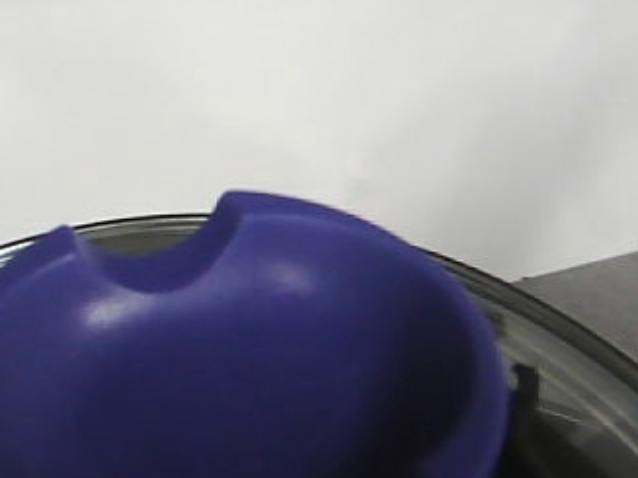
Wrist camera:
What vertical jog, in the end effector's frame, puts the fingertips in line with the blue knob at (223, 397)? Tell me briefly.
Should be 0.009m up.
